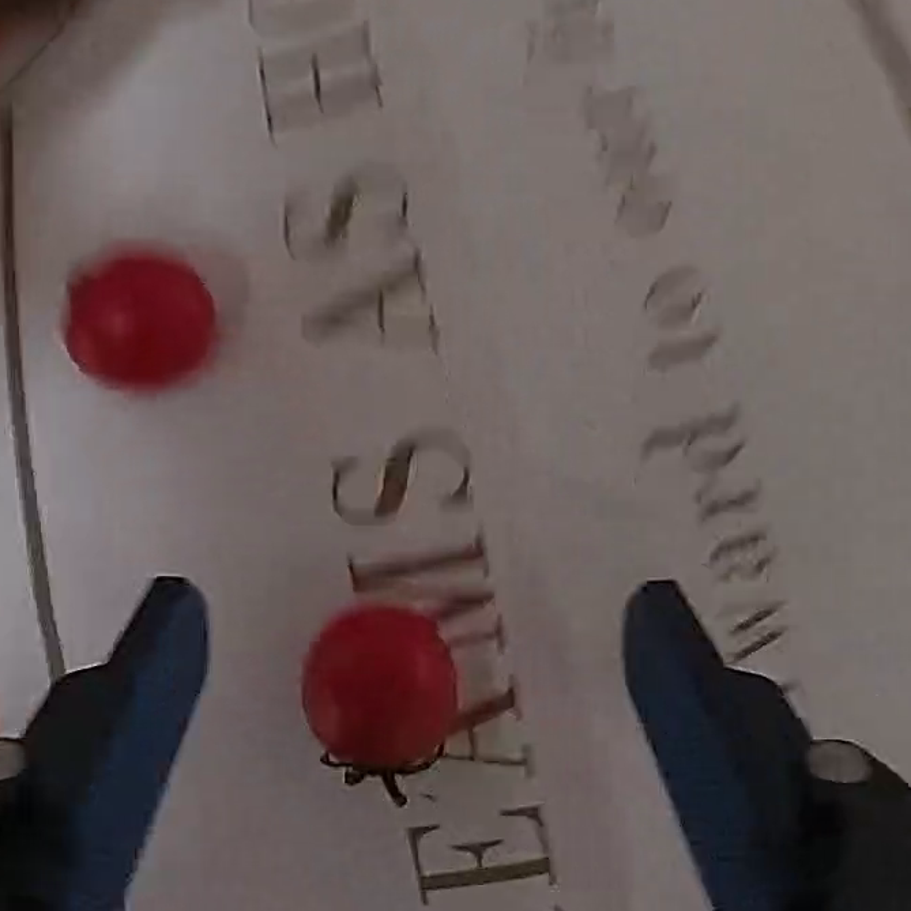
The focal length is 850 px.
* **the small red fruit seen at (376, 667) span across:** 28 mm
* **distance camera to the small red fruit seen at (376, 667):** 144 mm
